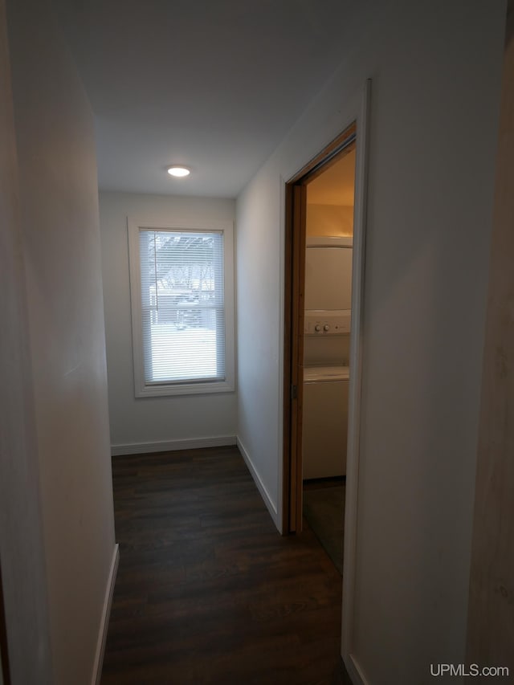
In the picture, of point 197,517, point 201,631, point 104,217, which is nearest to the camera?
point 201,631

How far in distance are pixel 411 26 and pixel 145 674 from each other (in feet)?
8.44

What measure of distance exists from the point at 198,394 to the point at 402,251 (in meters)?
3.04

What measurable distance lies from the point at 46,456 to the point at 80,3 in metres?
1.41

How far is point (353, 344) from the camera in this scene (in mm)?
1426

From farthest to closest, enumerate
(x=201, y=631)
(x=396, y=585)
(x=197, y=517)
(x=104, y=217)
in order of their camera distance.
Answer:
1. (x=104, y=217)
2. (x=197, y=517)
3. (x=201, y=631)
4. (x=396, y=585)

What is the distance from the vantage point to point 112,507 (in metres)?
2.13

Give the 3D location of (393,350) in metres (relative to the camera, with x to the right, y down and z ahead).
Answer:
(0.45, 0.03, 1.20)

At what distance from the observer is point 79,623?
49.5 inches

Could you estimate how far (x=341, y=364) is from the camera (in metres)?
3.60

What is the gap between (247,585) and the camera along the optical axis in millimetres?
2066

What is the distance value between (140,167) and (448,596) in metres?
2.98

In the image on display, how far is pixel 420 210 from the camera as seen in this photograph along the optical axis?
1051mm

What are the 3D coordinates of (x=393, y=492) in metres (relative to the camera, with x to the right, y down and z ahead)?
(0.46, 0.50, 1.22)

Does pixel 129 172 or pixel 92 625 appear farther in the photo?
pixel 129 172

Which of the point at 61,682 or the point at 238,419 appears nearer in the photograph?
the point at 61,682

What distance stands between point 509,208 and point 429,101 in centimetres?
53

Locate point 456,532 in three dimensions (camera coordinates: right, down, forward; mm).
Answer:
(516, 490, 946)

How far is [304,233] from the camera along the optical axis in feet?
7.53

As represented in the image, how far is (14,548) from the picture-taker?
21.7 inches

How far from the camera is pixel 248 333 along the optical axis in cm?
336

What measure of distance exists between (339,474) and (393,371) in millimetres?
2250

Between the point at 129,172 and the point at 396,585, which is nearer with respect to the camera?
the point at 396,585
